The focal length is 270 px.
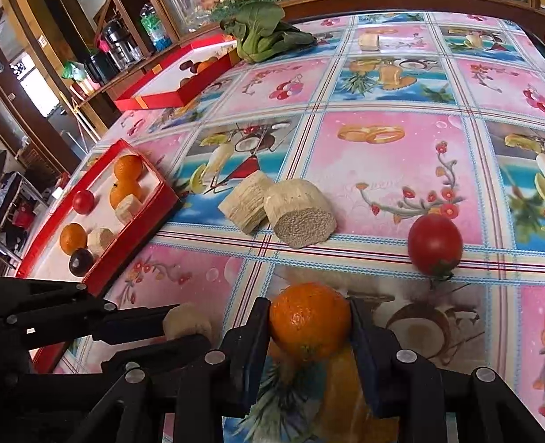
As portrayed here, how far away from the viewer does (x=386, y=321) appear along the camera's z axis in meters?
0.12

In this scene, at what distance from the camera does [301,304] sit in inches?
3.96

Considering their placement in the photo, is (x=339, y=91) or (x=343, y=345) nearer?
(x=343, y=345)

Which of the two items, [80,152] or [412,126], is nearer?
[412,126]

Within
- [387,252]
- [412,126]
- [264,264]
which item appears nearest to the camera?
[387,252]

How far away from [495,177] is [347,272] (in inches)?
4.90

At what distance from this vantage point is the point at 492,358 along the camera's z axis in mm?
86

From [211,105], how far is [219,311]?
0.928ft

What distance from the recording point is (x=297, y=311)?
0.10 m

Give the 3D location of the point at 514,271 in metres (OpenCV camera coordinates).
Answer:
(0.130, 0.026, 0.103)

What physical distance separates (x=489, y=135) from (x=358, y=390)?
20.7 centimetres

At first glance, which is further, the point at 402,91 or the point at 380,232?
the point at 402,91

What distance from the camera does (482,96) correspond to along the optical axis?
187 mm

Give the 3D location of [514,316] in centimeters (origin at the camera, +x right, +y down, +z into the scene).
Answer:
(12.0, 4.7, 9.1)

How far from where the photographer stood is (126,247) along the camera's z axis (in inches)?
7.88

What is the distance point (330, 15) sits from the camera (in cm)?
45.2

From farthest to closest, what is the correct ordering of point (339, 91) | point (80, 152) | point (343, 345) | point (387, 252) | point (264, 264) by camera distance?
point (80, 152), point (339, 91), point (264, 264), point (387, 252), point (343, 345)

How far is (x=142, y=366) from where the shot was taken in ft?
0.34

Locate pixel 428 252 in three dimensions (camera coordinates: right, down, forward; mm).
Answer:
(71, 14, 110)

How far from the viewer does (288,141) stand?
228 millimetres

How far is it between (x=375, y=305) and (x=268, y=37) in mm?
407

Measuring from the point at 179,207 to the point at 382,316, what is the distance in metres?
0.18

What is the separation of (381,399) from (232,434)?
9.4 cm
